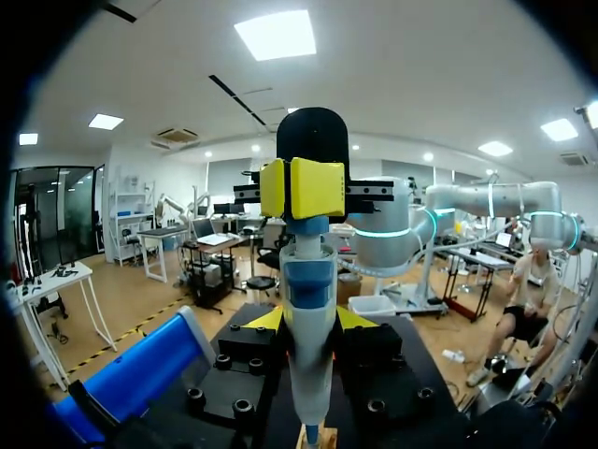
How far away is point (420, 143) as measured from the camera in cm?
319.7

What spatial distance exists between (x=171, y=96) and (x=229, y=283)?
2.714m

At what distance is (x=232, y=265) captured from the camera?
2565 millimetres

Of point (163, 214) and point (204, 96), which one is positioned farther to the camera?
point (163, 214)

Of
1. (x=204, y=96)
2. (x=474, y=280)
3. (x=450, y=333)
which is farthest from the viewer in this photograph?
(x=474, y=280)

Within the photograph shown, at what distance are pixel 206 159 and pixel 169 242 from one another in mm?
2640

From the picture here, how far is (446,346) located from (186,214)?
3.398m

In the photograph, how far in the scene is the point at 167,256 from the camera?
3573 millimetres

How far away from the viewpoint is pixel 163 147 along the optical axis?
10.618 feet

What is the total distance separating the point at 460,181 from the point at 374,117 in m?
4.105

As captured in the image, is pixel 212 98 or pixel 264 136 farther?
pixel 264 136

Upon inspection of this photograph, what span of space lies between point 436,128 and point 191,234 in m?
4.173

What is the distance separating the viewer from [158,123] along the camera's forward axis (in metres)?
2.233

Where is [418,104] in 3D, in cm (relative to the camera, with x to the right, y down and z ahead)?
(145.7, -172.6, 192.3)

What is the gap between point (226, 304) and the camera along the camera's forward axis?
6.914 feet

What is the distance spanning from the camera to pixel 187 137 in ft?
10.491

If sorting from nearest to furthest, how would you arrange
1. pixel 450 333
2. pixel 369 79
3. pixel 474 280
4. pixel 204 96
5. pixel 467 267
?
pixel 450 333 < pixel 369 79 < pixel 204 96 < pixel 474 280 < pixel 467 267

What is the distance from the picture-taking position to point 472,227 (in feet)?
10.463

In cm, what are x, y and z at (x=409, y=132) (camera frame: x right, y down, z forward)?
(184.8, -185.7, 294.3)

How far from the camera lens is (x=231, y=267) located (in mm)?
2556

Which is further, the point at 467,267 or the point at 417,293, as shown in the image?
the point at 467,267

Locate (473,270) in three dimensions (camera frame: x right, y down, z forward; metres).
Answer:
(3.561, 0.796, 3.143)

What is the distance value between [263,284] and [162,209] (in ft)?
5.829
